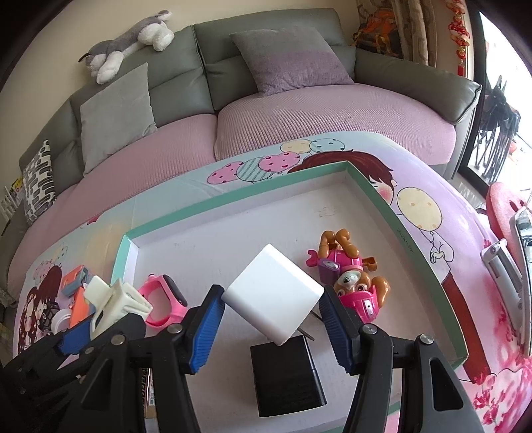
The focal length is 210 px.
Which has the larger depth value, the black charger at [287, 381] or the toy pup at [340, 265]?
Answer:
The toy pup
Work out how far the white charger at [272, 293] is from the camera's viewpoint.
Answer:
10.2 cm
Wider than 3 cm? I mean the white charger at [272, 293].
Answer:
Yep
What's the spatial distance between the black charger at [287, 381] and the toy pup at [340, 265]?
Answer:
9.0 cm
